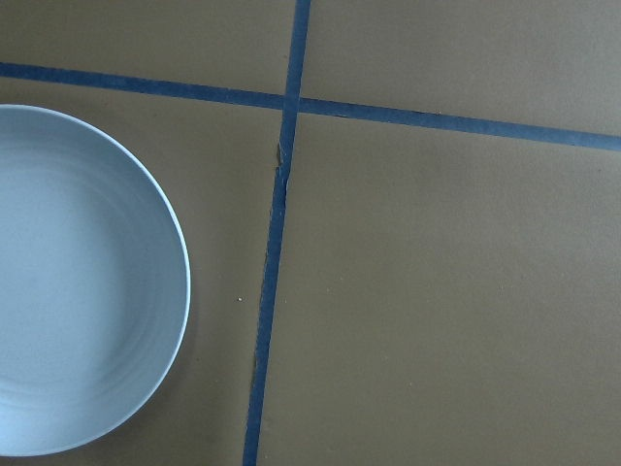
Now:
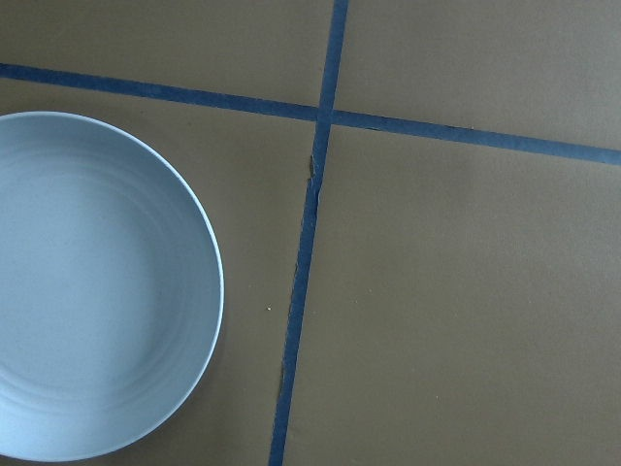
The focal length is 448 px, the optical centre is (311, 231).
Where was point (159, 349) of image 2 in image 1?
[130, 341]
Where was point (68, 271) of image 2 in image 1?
[37, 265]
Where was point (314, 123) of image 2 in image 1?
[281, 112]
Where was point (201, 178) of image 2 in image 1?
[168, 169]
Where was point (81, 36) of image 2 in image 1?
[44, 29]
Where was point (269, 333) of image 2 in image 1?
[240, 323]
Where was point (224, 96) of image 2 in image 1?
[189, 86]
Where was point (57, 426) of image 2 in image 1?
[29, 421]
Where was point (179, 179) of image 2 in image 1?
[143, 169]
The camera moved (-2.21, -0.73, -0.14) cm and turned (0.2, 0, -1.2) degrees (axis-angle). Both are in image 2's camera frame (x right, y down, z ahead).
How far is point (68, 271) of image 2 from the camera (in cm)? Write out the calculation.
In image 1: (37, 265)
Lens distortion: small
With the camera's turn undone = (37, 265) rotated by (-0.2, 0, 1.2) degrees = (36, 261)
Parallax in x = 36 - 68 = -32 px
Pixels from centre = 36 - 311 = -275 px
Depth = (focal length * move right - pixels from centre * move ahead) / parallax = (448 * (-2.21) - (-275) * (-0.14)) / (-32) = (-990.08 - 38.5) / (-32) = -1028.58 / (-32) = 32.1 cm
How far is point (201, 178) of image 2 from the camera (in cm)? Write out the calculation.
In image 1: (168, 169)
Lens distortion: small
With the camera's turn undone = (168, 169) rotated by (-0.2, 0, 1.2) degrees = (169, 168)
Parallax in x = 169 - 201 = -32 px
Pixels from centre = 169 - 311 = -142 px
Depth = (focal length * move right - pixels from centre * move ahead) / parallax = (448 * (-2.21) - (-142) * (-0.14)) / (-32) = (-990.08 - 19.88) / (-32) = -1009.96 / (-32) = 31.6 cm
